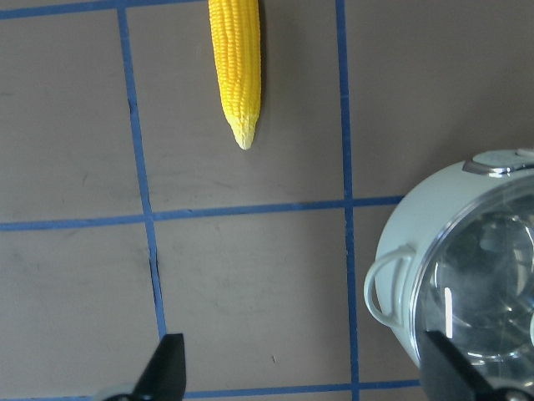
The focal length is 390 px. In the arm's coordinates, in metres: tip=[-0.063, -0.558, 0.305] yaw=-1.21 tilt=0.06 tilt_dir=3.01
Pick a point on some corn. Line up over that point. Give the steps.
Corn: at (234, 18)
Where the gripper would land: (287, 209)
Gap right in the image ≈ -0.054 m
Gap up in the image ≈ 0.201 m
Image right, in the arm's axes = (cos(yaw), sin(yaw)) = (cos(-1.21), sin(-1.21)) = (0.353, -0.936)
Image up, in the arm's axes = (-sin(yaw), cos(yaw)) = (0.936, 0.353)
Move = gap right × image right + gap up × image up = -0.054 × (0.353, -0.936) + 0.201 × (0.936, 0.353) = (0.169, 0.121) m
Target = tip + move = (-0.063, -0.558) + (0.169, 0.121) = (0.106, -0.437) m
Length of the move = √(0.169² + 0.121²) = 0.208 m
Lined up already (within 0.02 m)? 0.208 ≥ 0.02, so no
